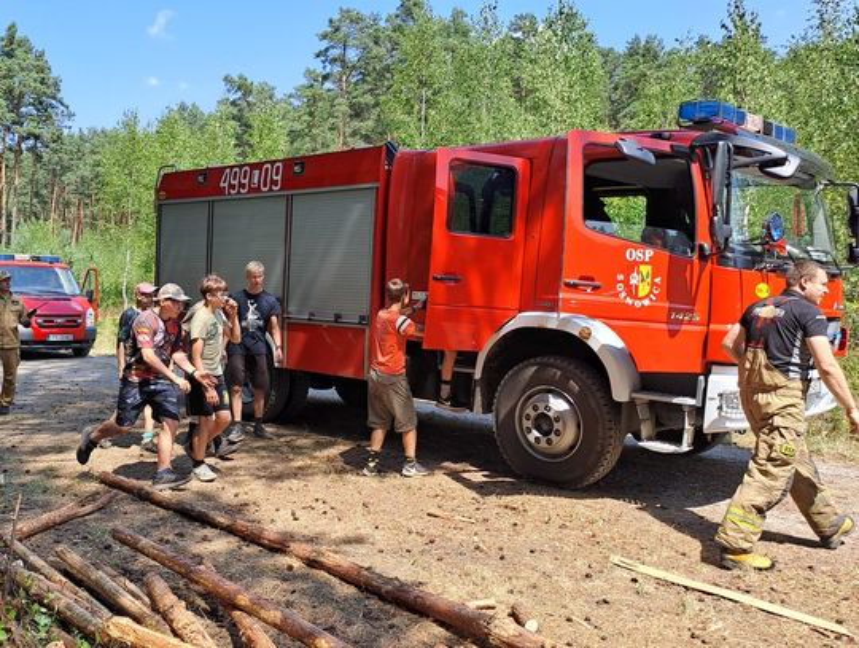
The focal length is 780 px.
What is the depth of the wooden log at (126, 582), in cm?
375.6
